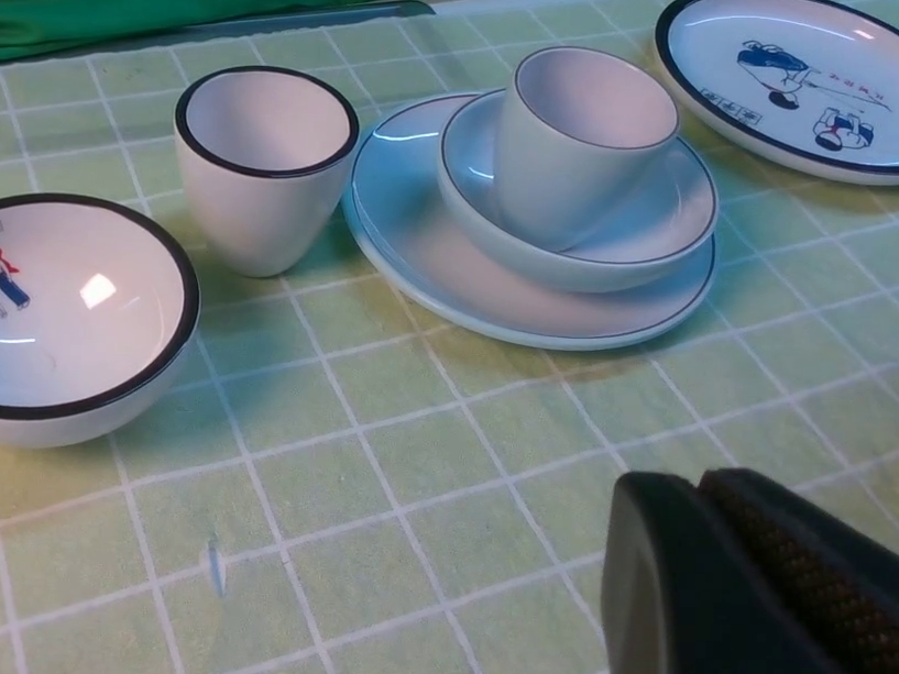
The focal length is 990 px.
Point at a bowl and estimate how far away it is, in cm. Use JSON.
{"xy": [41, 294], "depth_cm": 41.1}
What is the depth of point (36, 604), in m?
0.34
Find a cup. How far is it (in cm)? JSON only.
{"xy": [266, 123], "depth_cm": 44.1}
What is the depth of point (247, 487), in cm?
37.5
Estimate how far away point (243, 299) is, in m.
0.44
